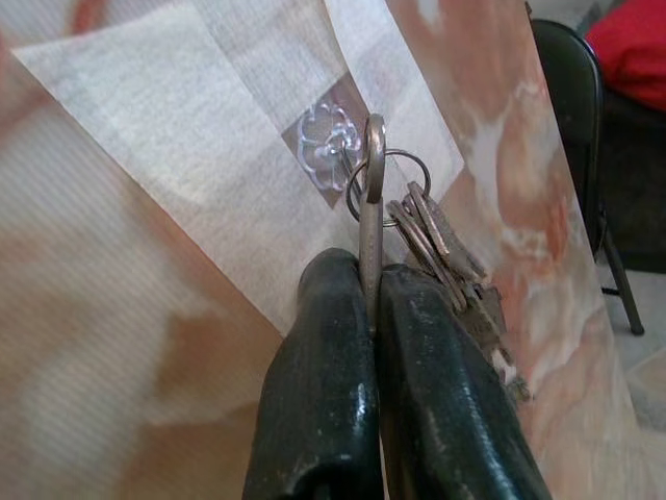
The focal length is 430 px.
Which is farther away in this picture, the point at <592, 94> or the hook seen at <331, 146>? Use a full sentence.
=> Between the point at <592, 94> and the hook seen at <331, 146>, the greater distance from the camera belongs to the point at <592, 94>.
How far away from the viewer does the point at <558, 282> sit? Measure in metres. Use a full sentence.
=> The z-distance from the camera to the point at <558, 282> is 0.239 m.
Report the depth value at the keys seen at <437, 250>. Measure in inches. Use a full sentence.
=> Measured from the camera, the keys seen at <437, 250> is 4.7 in away.
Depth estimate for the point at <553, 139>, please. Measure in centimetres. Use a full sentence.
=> Seen from the camera, the point at <553, 139> lies at a depth of 23.2 cm.
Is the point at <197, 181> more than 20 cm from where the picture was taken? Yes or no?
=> No
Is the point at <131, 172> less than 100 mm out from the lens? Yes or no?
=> Yes
